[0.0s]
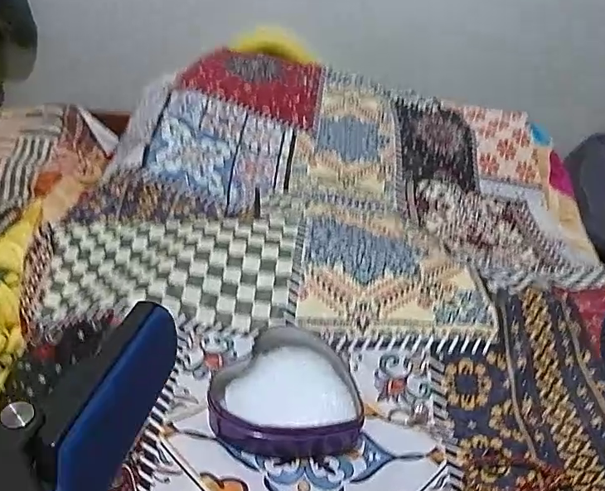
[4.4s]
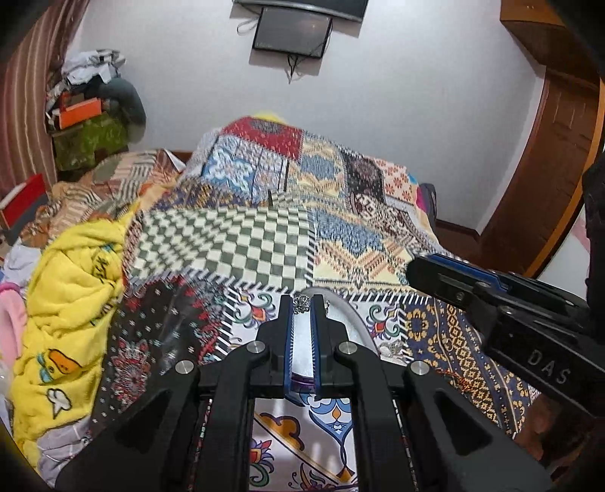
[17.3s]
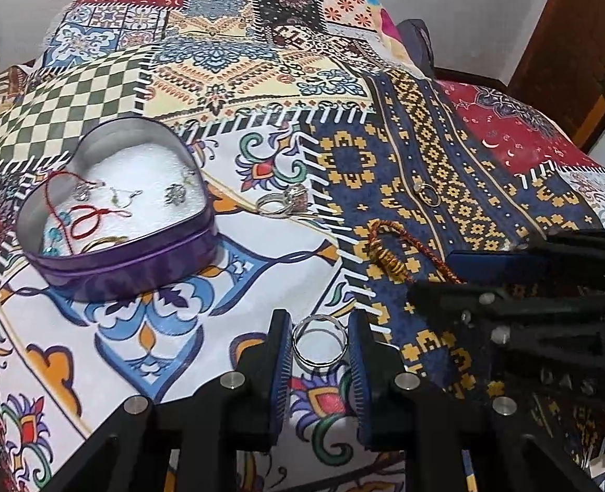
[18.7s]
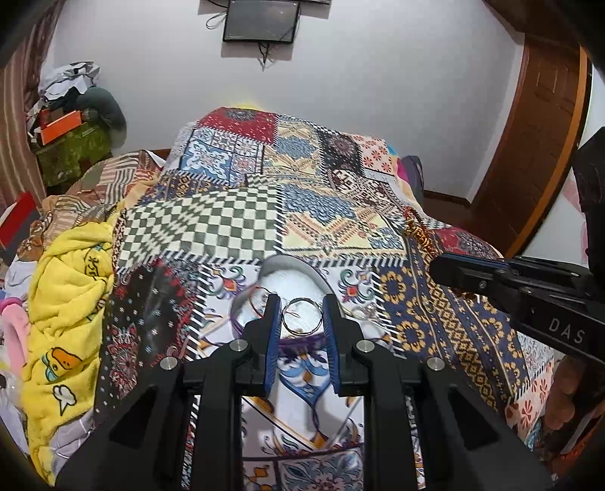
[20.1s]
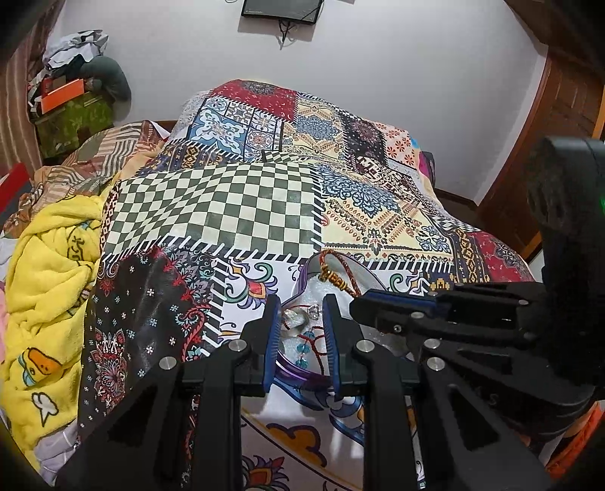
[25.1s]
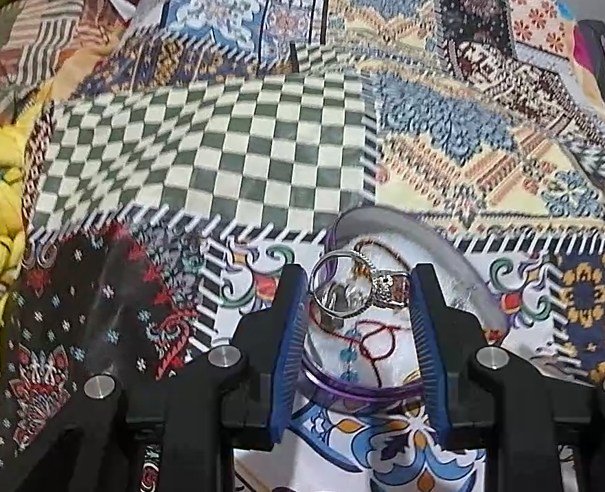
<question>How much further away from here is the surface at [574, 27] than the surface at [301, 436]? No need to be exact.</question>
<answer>431 mm</answer>
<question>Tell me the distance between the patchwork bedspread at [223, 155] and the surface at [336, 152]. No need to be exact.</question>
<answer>71 mm</answer>
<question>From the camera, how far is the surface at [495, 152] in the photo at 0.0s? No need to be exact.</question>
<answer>846 mm</answer>
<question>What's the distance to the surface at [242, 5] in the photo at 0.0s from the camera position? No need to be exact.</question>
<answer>1448 mm</answer>
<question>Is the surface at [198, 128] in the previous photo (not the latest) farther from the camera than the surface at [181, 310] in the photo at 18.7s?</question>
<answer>yes</answer>
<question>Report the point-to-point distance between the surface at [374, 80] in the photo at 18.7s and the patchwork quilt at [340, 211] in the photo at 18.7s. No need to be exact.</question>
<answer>1345 mm</answer>
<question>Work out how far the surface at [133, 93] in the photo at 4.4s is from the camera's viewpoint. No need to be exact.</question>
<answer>895 mm</answer>
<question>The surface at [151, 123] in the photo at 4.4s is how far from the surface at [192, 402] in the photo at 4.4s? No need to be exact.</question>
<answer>1720 mm</answer>
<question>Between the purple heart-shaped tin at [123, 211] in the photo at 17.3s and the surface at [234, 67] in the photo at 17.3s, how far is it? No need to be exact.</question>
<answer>150 mm</answer>
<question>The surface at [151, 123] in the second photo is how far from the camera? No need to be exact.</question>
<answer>1161 mm</answer>
